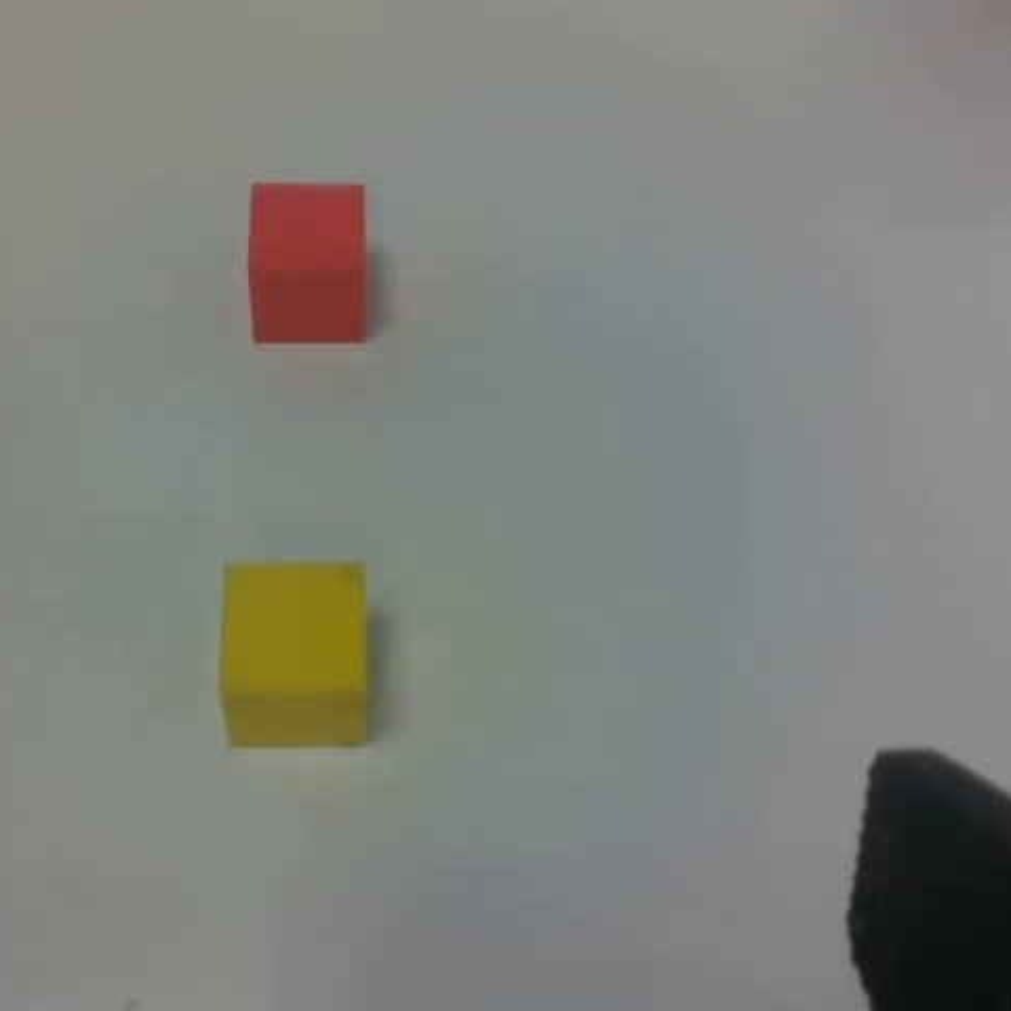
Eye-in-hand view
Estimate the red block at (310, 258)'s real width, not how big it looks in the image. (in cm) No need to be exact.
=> about 4 centimetres
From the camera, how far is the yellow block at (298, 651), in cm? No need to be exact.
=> about 35 centimetres
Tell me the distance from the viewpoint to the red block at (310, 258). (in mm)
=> about 431 millimetres
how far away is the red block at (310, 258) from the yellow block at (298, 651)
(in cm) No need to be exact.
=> about 15 centimetres
